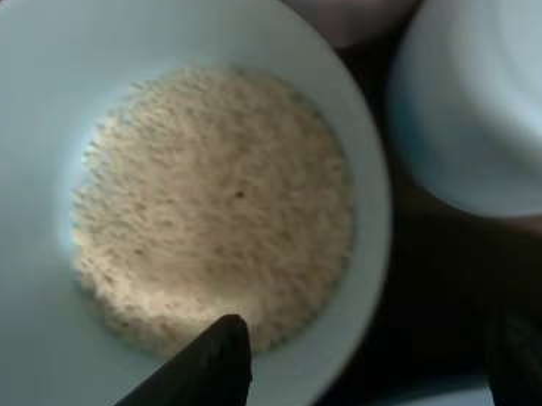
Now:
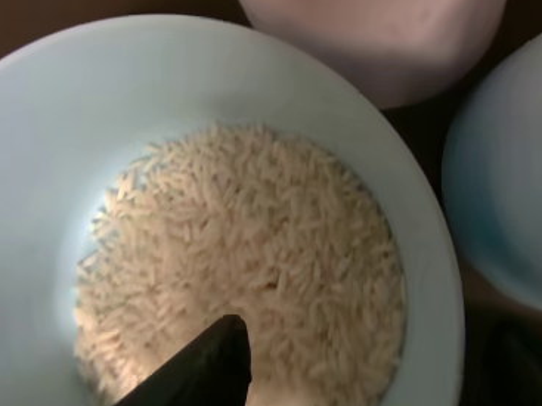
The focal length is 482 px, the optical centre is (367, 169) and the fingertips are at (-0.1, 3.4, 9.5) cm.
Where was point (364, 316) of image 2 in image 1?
[320, 217]
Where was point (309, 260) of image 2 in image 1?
[272, 173]
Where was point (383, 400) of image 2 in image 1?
[338, 287]
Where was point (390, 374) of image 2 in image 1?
[343, 264]
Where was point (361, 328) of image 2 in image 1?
[317, 227]
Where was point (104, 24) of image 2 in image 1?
out of view
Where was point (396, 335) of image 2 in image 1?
[347, 233]
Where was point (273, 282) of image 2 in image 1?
[242, 192]
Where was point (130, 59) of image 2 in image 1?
[111, 1]
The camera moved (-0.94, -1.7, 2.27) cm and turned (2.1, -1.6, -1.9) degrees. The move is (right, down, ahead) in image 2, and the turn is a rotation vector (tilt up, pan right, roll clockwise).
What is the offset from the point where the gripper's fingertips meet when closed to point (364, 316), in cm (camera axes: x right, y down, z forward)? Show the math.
In image 1: (320, 217)
Lens distortion: small
With the camera's turn undone = (320, 217) rotated by (-2.1, 1.6, 1.9) degrees = (332, 233)
Parallax in y = 233 - 316 = -83 px
Pixels from centre = 233 - 169 = 64 px
Depth = (focal length * move down - pixels from centre * move ahead) / parallax = (482 * (-1.7) - 64 * 2.27) / (-83) = (-819.4 - 145.28) / (-83) = -964.68 / (-83) = 11.6 cm
Right of the camera = (x - centre x) * depth / focal length = (364 - 367) * 11.6 / 482 = -0.1 cm
Down from the camera = (y - centre y) * depth / focal length = (316 - 169) * 11.6 / 482 = 3.5 cm
Offset = (right, down, depth) - fingertips = (-0.1, 3.5, 11.6) - (-0.1, 3.4, 9.5) = (0.0, 0.1, 2.1) cm
If I closed now, would that point be between the fingertips? no
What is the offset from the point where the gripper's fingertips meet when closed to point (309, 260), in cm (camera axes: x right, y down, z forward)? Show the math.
In image 1: (272, 173)
Lens distortion: small
With the camera's turn undone = (272, 173) rotated by (-2.1, 1.6, 1.9) degrees = (285, 188)
Parallax in y = 188 - 260 = -72 px
Pixels from centre = 188 - 169 = 19 px
Depth = (focal length * move down - pixels from centre * move ahead) / parallax = (482 * (-1.7) - 19 * 2.27) / (-72) = (-819.4 - 43.13) / (-72) = -862.53 / (-72) = 12.0 cm
Right of the camera = (x - centre x) * depth / focal length = (309 - 367) * 12.0 / 482 = -1.4 cm
Down from the camera = (y - centre y) * depth / focal length = (260 - 169) * 12.0 / 482 = 2.3 cm
Offset = (right, down, depth) - fingertips = (-1.4, 2.3, 12.0) - (-0.1, 3.4, 9.5) = (-1.3, -1.1, 2.5) cm
If I closed now, would that point be between the fingertips? no
